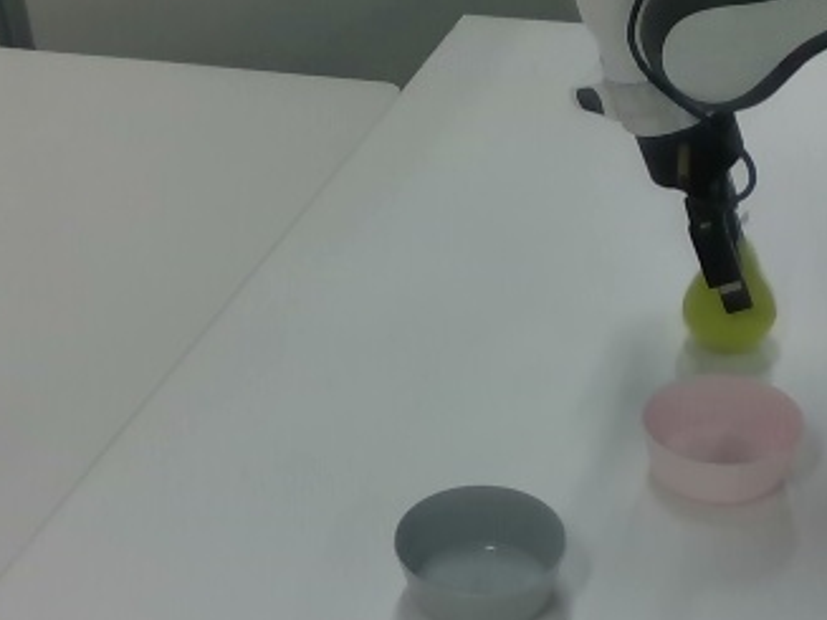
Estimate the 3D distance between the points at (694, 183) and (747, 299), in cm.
11.4
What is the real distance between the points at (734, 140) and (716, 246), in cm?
8.1
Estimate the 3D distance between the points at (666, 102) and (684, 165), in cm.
6.0
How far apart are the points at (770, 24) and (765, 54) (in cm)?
2.0
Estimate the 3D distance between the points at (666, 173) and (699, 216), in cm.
4.2
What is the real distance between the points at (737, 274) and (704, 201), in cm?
6.1
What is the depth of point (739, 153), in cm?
116.9
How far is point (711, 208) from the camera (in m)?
1.17
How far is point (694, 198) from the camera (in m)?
1.18
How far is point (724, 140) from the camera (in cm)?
115.4
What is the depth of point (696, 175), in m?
1.16
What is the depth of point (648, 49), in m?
1.01
